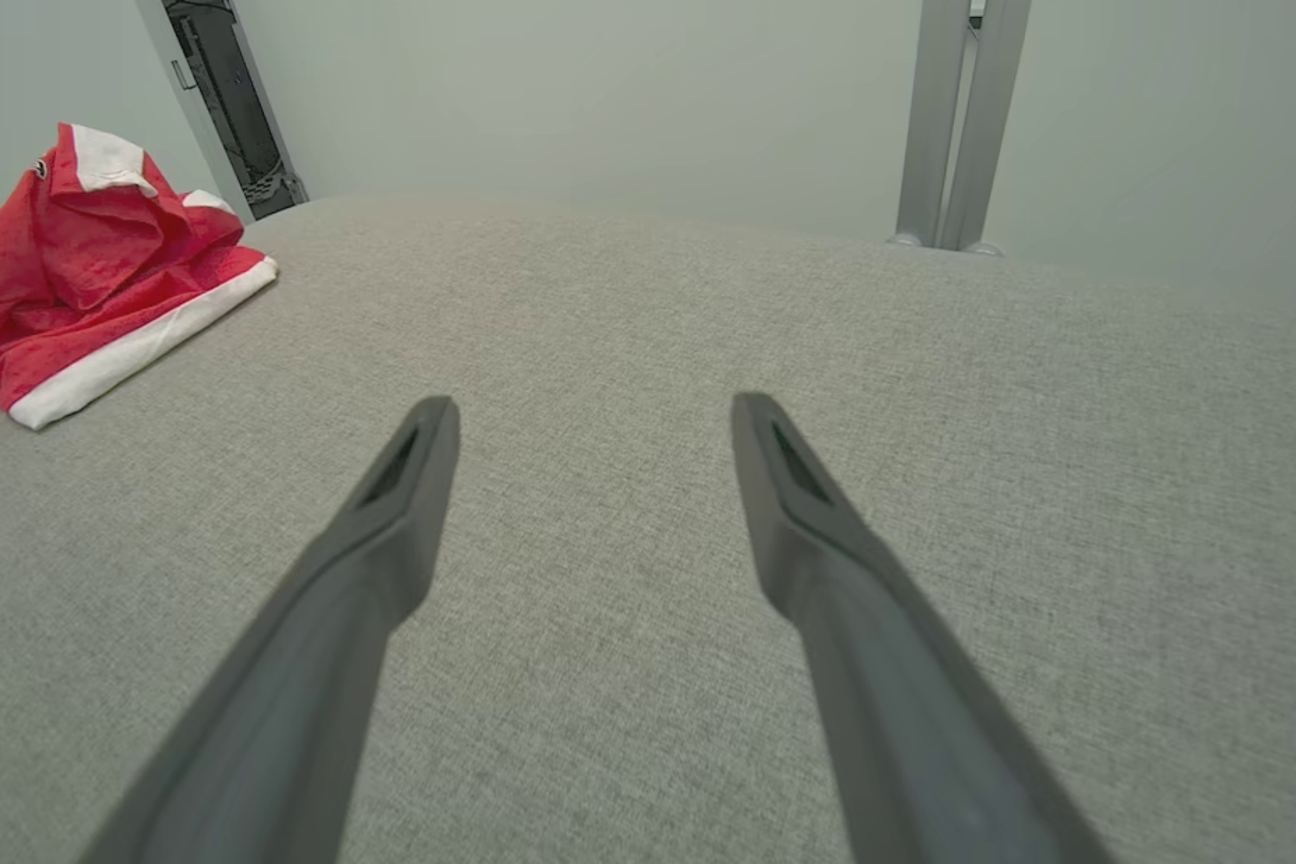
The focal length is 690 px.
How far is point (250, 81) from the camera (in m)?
1.117
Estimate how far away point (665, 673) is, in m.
0.196
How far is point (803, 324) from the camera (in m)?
0.328
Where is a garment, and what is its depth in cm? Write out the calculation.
Pixel: (106, 268)
Edge pixels: (8, 412), (173, 192)
Size in the image = √((173 - 8)² + (412 - 192)²) = 275 px
Actual size ≈ 15.5 cm
Depth = focal length × actual size / size in the image = 690 × 15.5 / 275 = 38.9 cm
